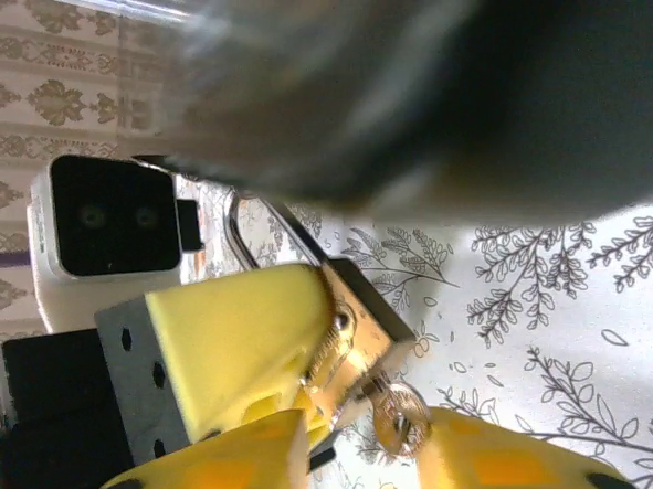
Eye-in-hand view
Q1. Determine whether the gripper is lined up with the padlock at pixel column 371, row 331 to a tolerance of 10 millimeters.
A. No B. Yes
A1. A

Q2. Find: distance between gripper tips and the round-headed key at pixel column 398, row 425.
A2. 0.9 centimeters.

